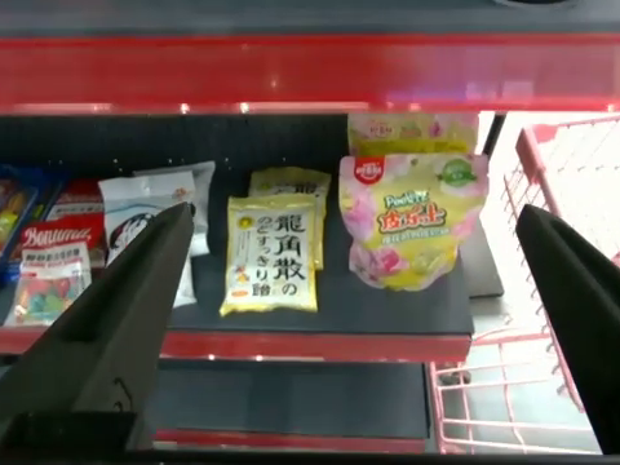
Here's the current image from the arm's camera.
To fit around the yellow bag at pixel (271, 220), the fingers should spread 12 cm.
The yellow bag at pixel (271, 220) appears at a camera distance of 63 cm.
